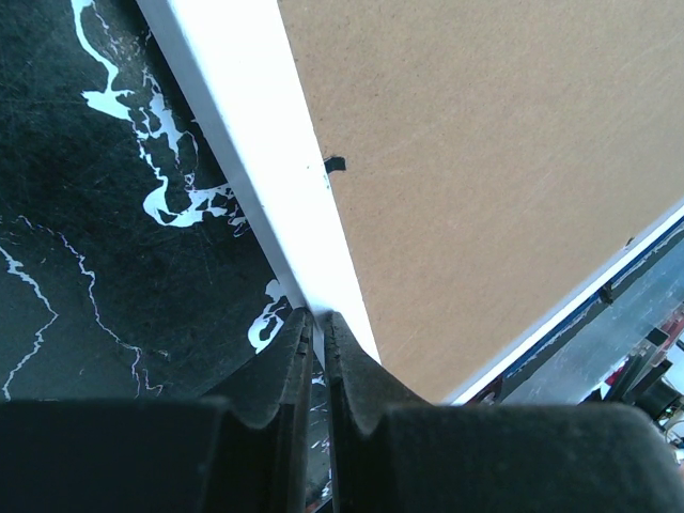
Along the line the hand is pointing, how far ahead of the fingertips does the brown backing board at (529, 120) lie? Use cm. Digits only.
5.5
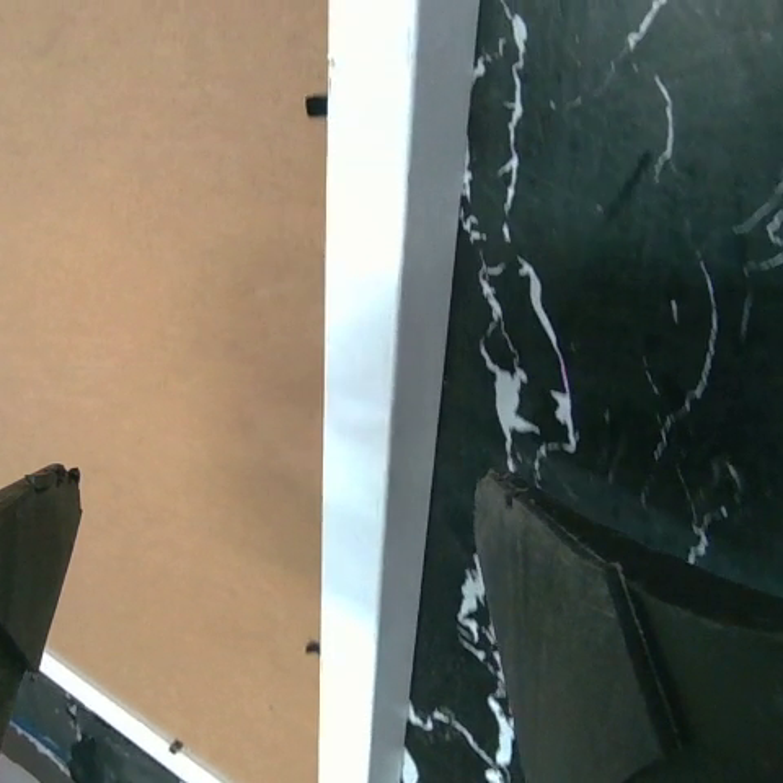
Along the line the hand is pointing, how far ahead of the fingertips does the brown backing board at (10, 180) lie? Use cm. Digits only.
10.3
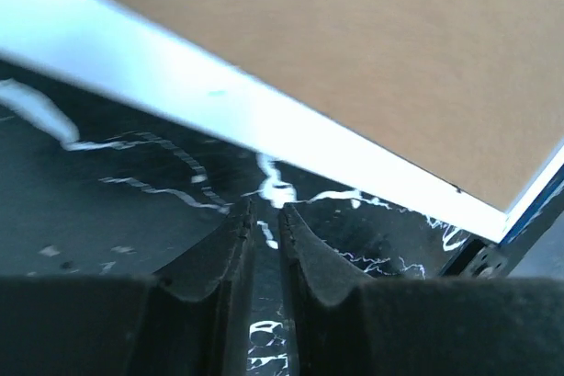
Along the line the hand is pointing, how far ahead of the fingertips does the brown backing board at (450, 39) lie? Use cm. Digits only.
4.4
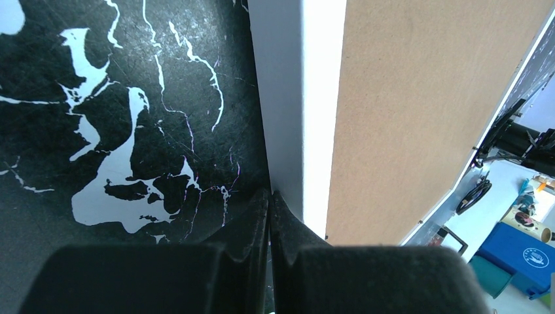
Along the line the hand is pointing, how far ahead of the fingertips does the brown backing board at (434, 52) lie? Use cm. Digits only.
7.3
